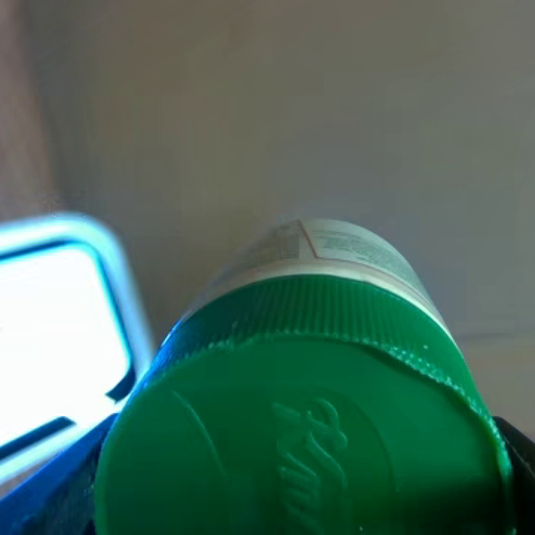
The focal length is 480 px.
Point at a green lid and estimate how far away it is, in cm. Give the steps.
Position in the image: (305, 425)
Edges: (128, 404), (482, 404)
Span in pixels = 482 - 128 = 354 px
Real span ≈ 5.0 cm
Distance = focal length * real span / span in pixels = 480 * 5.0 / 354 = 6.8 cm
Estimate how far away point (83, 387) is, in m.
0.188
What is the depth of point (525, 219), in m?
0.194
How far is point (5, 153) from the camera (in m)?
0.267
